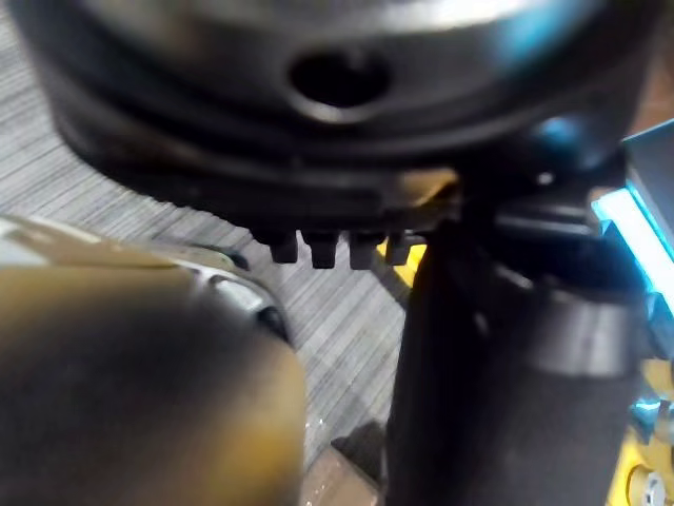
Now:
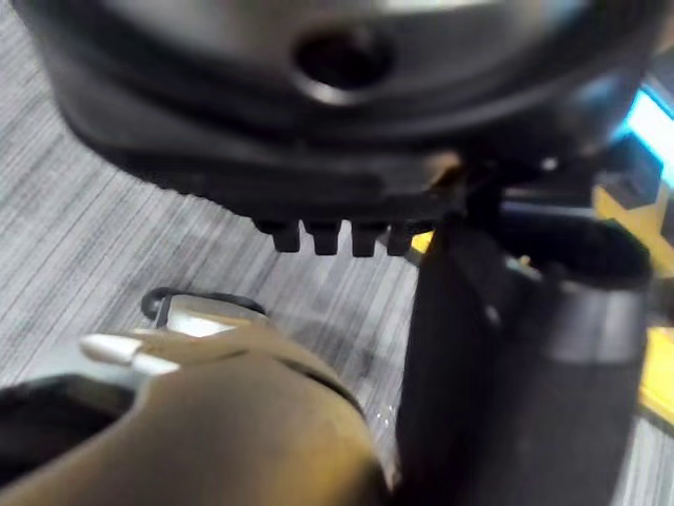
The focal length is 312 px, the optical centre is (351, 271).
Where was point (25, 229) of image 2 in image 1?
out of view
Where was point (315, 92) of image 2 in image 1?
moved
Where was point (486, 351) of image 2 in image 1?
on the gripper
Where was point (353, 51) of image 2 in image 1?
on the gripper
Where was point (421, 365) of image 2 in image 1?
on the gripper
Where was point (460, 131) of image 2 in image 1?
on the gripper
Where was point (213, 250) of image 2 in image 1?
hidden
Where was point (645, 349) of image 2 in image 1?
on the gripper
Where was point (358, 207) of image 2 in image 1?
on the gripper
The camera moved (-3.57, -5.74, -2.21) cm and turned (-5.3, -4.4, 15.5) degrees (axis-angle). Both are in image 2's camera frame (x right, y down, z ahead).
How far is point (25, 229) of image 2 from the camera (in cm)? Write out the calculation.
Match in image 1: out of view, so can't triangulate
Estimated depth ≈ 48.0 cm
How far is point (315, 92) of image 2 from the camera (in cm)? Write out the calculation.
Match in image 1: it moved, so can't triangulate
Estimated depth ≈ 4.5 cm
